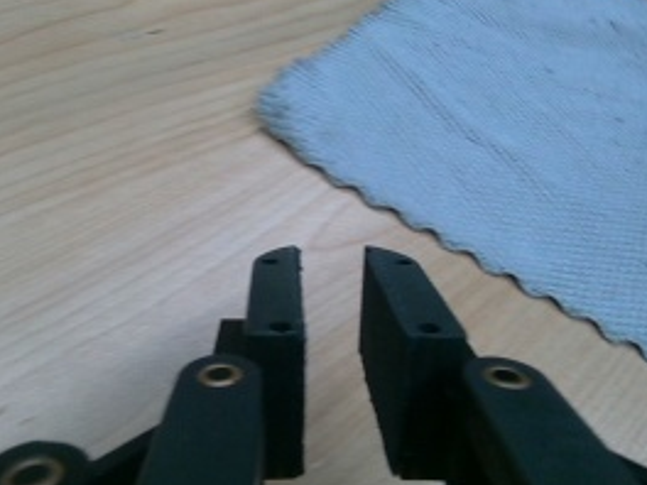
- What is the depth value of the spot at <525, 60>?
- 24.5 cm
- Could you estimate how far the spot at <224, 424> is from the camera?
- 5.9 cm
- What's nearer the camera in this picture, the spot at <609, 67> or the spot at <452, 390>?
- The spot at <452, 390>
- How far off is the spot at <224, 224> from whoever took this picture?
- 15.4 cm
- the camera and the spot at <351, 449> more than 7.2 cm apart? Return a boolean.
- True
- How far away from the viewer does the spot at <322, 395> sit?
- 13.2 cm
- how far the spot at <224, 224> from the spot at <525, 60>
- 16.7 cm
